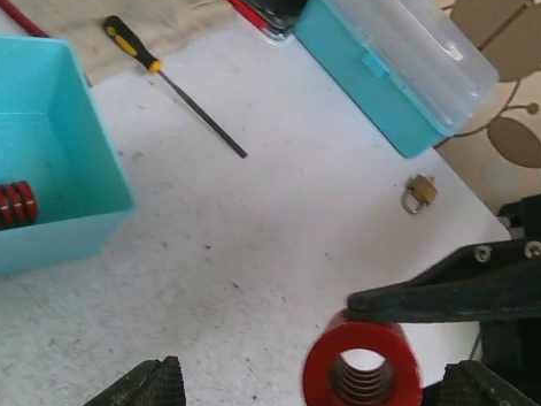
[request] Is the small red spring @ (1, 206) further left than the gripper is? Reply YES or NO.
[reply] YES.
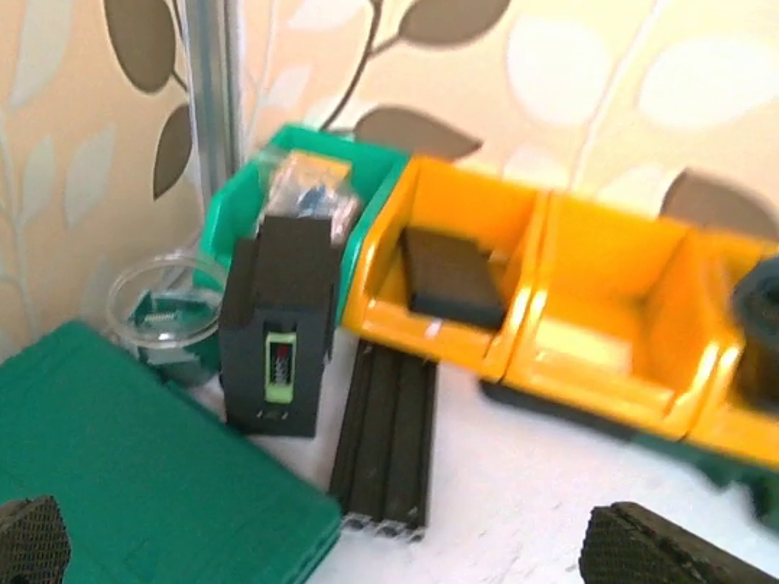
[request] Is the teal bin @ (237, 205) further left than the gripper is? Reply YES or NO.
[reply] YES.
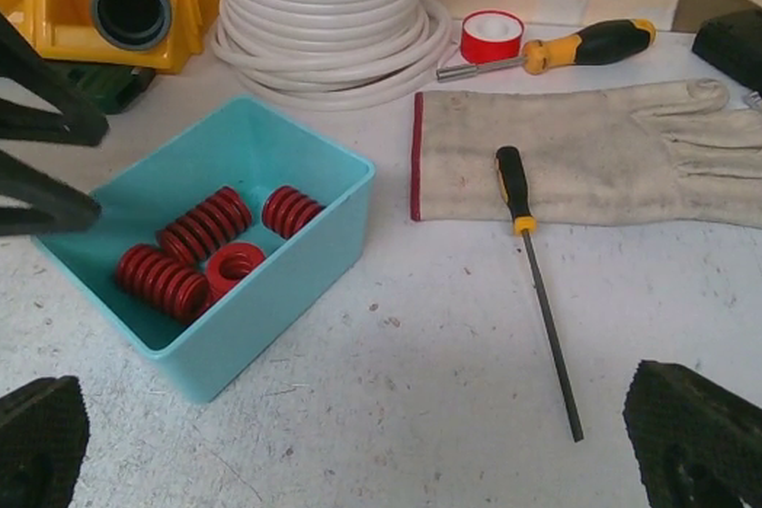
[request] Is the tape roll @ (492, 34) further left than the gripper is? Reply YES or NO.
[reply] NO.
